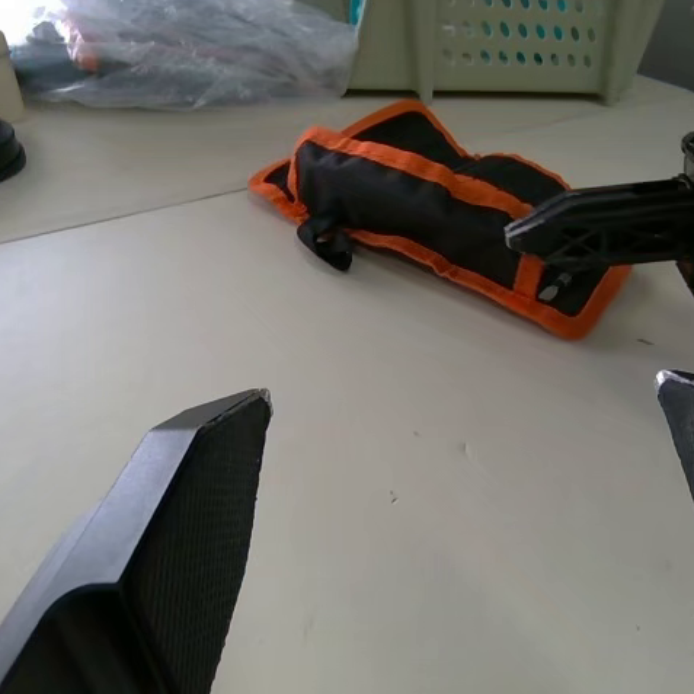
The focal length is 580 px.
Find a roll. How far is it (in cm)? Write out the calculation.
Pixel: (411, 200)
Edges: (298, 144), (607, 305)
Apparent size = sqrt((607 - 298)**2 + (305 - 144)**2) = 348 px
Real size ~ 17.5 cm
Depth = focal length * real size / apparent size = 580 * 17.5 / 348 = 29.2 cm
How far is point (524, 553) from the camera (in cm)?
17.2
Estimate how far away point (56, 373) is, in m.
0.207
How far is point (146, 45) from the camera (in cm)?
39.3
